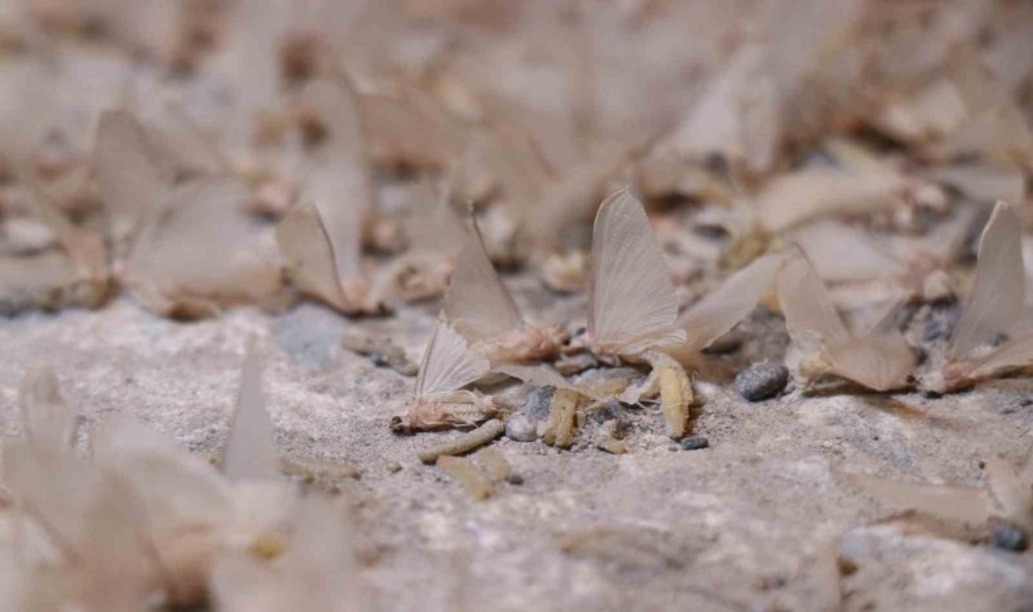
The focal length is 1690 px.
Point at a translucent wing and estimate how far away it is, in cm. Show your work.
Location: (340, 173)
Edge pixels: (332, 80), (351, 279)
Apparent size = √((351 − 332)² + (279 − 80)²) = 200 px
True size ≈ 2.0 cm
Distance from the camera = focal length × true size ÷ apparent size = 1690 × 2.0 ÷ 200 = 16.9 cm
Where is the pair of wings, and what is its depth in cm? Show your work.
Location: (651, 289)
Edge pixels: (591, 261), (738, 321)
Apparent size = √((738 − 591)² + (321 − 261)²) = 159 px
True size ≈ 1.3 cm
Distance from the camera = focal length × true size ÷ apparent size = 1690 × 1.3 ÷ 159 = 13.8 cm
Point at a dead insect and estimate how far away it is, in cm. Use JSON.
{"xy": [494, 312], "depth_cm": 13.6}
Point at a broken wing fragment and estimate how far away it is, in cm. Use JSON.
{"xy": [250, 427], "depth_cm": 11.6}
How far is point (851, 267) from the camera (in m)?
0.15
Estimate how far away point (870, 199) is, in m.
0.17
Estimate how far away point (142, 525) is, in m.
0.11
